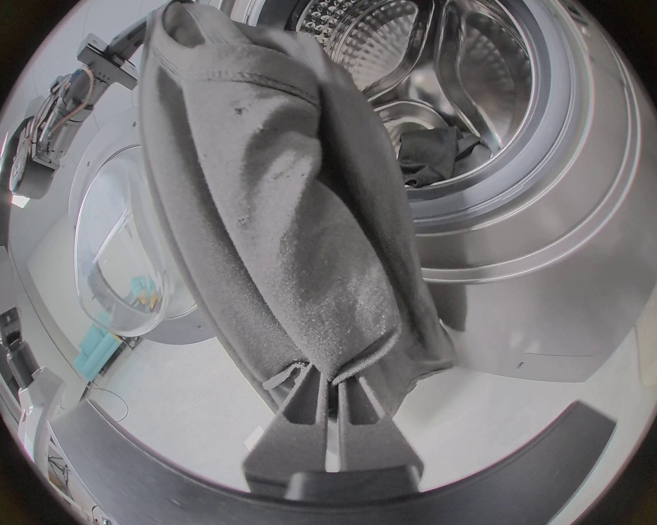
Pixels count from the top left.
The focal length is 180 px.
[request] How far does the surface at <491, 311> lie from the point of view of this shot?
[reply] 0.163 m
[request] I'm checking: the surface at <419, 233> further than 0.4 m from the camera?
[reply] no
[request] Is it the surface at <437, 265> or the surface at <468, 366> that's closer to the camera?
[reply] the surface at <437, 265>
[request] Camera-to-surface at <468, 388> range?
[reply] 0.232 m
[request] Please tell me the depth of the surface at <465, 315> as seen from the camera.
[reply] 0.192 m
